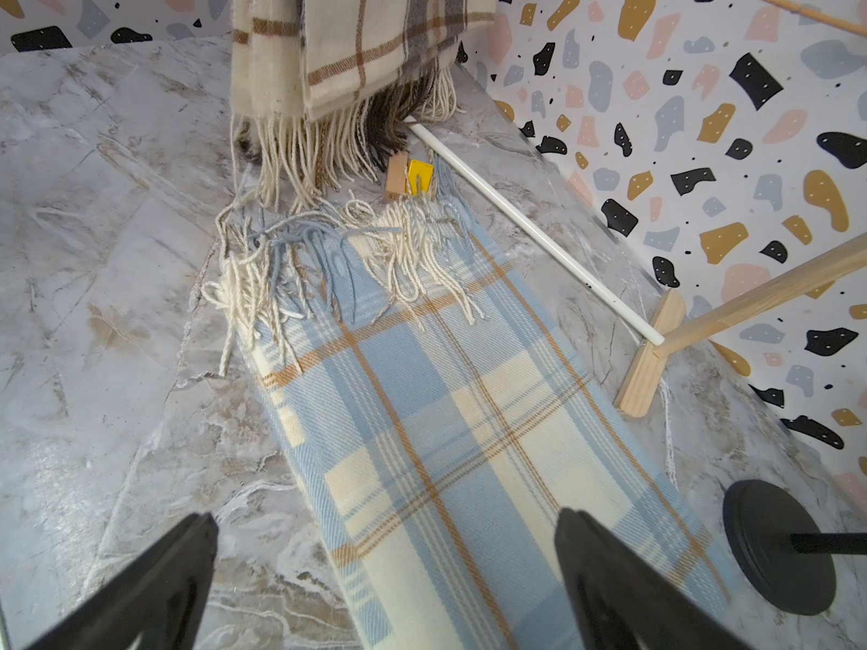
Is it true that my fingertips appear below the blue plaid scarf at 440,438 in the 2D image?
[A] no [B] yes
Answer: [B]
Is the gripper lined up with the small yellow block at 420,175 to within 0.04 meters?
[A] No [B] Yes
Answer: [A]
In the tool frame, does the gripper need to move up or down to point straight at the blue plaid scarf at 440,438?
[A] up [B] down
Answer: [B]
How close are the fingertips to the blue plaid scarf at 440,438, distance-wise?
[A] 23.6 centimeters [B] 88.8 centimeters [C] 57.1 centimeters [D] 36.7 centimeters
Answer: [A]
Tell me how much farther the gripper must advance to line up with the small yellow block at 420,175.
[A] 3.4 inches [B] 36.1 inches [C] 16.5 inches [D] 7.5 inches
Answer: [C]
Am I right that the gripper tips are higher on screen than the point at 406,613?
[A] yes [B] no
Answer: [A]
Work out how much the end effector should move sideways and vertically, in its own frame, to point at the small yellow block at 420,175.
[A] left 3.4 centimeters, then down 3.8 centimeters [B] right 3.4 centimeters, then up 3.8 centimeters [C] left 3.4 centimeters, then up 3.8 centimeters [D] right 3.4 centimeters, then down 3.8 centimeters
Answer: [B]
